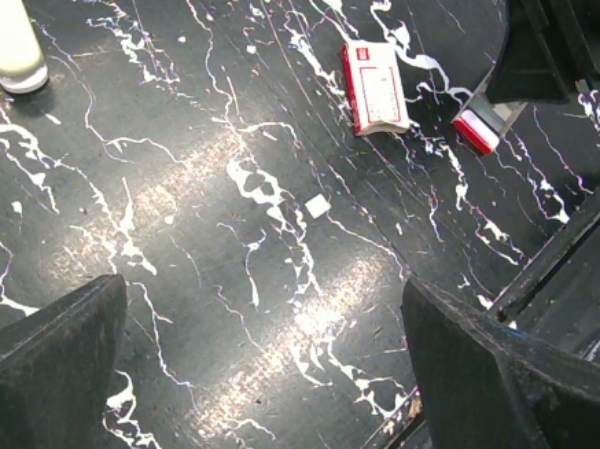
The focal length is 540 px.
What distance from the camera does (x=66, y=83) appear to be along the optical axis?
0.335 metres

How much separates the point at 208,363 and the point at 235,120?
16.2 centimetres

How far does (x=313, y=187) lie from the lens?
378 mm

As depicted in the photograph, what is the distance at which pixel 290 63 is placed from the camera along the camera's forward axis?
1.274 ft

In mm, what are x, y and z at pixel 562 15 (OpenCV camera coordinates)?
(150, -120, 315)

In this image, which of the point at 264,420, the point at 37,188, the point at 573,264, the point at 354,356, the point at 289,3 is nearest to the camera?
the point at 37,188

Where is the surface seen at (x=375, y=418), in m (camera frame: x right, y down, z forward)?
(0.050, 0.130, 0.363)

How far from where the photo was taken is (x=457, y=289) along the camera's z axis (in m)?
0.401

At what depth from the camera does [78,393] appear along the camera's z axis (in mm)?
112

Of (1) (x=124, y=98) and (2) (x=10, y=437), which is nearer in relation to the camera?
(2) (x=10, y=437)

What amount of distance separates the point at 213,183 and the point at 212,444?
16.4 cm

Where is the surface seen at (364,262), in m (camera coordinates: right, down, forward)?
(0.045, 0.027, 0.381)

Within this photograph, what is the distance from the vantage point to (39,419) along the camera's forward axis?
0.092 m

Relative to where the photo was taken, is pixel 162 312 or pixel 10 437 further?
pixel 162 312

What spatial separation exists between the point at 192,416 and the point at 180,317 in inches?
2.38

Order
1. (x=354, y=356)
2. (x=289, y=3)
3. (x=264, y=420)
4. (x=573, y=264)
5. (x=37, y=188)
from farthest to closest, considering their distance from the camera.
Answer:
1. (x=573, y=264)
2. (x=289, y=3)
3. (x=354, y=356)
4. (x=264, y=420)
5. (x=37, y=188)

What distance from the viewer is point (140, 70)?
35.2 cm

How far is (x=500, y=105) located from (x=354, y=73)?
12.7 centimetres

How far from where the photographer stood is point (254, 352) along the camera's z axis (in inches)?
13.56

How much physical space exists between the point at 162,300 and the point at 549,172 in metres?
0.325

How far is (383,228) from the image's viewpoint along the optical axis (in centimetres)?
39.0

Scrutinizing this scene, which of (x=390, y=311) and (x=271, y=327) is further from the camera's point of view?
(x=390, y=311)
